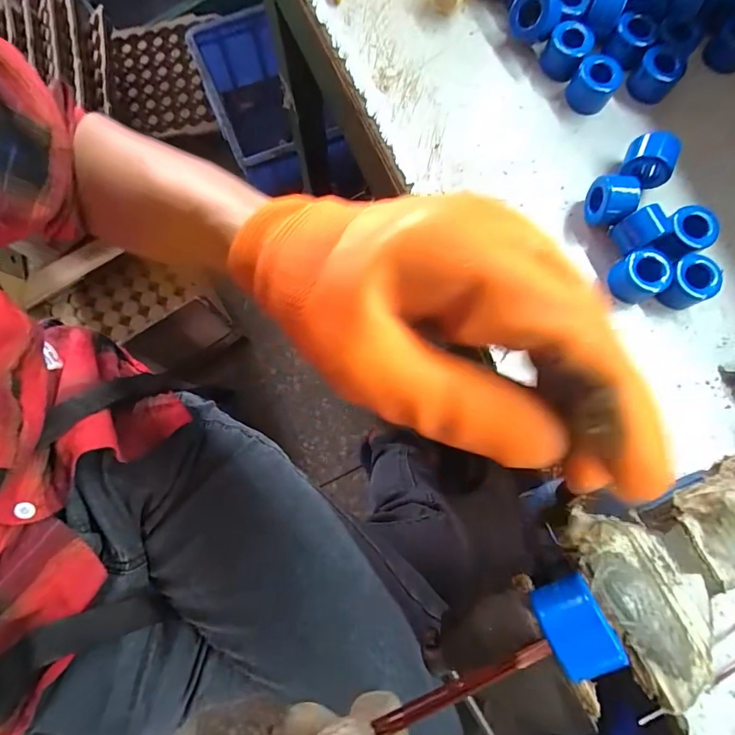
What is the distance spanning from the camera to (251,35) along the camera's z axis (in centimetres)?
84.3

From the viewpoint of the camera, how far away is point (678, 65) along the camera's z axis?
0.901 feet

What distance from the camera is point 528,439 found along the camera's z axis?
131 millimetres

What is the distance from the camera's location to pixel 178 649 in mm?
370

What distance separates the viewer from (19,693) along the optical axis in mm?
305

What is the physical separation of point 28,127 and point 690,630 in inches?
15.20

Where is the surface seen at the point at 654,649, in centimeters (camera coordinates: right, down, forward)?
(9.3, 9.2, 13.9)

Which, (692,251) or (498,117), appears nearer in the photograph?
(692,251)

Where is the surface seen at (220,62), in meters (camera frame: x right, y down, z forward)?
(-0.311, -0.645, 0.907)

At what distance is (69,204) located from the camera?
288 mm

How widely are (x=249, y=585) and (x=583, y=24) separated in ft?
1.50

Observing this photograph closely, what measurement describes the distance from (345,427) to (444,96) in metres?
0.74

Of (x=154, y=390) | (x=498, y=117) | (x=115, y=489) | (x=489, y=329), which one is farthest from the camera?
(x=154, y=390)

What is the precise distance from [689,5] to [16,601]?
616 millimetres

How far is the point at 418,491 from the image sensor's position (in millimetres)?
530

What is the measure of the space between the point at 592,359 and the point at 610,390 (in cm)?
1.0

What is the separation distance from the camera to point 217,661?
38.1 centimetres

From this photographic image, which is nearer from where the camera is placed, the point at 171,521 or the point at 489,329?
the point at 489,329

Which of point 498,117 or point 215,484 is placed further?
point 215,484

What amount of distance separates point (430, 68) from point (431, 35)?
2.7 cm

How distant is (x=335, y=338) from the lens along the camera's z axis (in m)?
0.15

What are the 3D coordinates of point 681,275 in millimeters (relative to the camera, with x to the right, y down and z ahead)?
(180, -52, 245)

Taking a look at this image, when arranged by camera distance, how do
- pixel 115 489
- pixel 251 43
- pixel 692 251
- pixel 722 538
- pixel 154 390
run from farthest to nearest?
1. pixel 251 43
2. pixel 154 390
3. pixel 115 489
4. pixel 692 251
5. pixel 722 538
